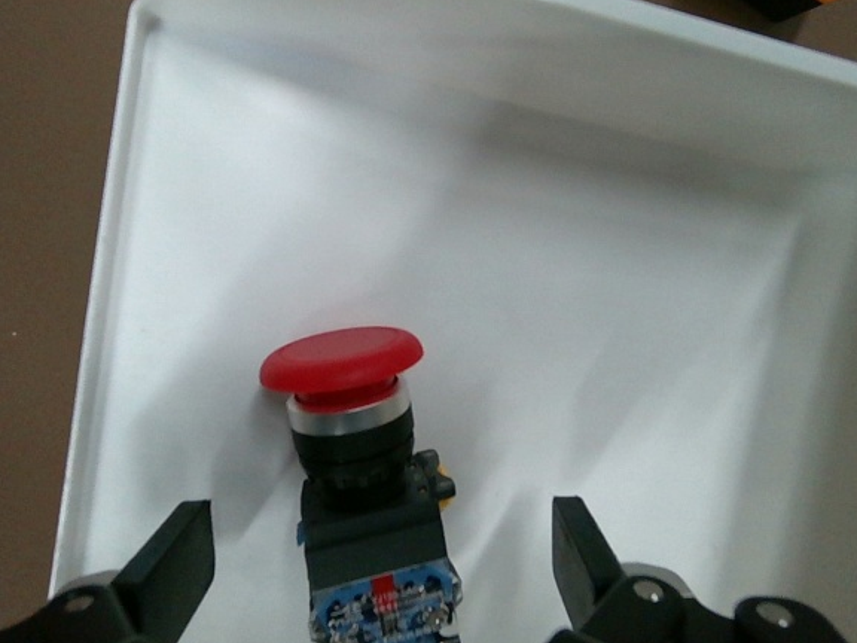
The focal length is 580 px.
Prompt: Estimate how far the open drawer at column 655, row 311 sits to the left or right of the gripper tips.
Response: Right: 8.2 cm

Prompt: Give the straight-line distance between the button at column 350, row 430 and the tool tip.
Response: About 4.7 cm

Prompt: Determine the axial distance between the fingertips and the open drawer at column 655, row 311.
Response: About 1.6 cm

